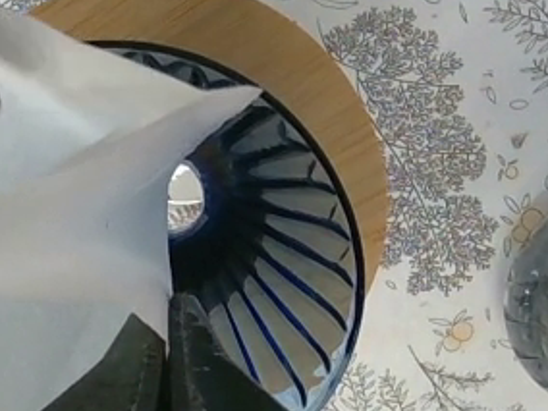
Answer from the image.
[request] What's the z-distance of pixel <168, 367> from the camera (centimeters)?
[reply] about 10.3cm
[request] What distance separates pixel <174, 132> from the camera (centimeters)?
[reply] about 11.7cm
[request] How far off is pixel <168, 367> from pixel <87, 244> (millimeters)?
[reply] about 27mm
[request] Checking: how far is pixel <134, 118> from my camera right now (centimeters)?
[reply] about 11.7cm
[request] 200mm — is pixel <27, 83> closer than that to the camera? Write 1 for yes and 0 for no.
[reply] 1
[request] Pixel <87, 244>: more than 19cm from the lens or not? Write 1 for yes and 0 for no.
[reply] 0
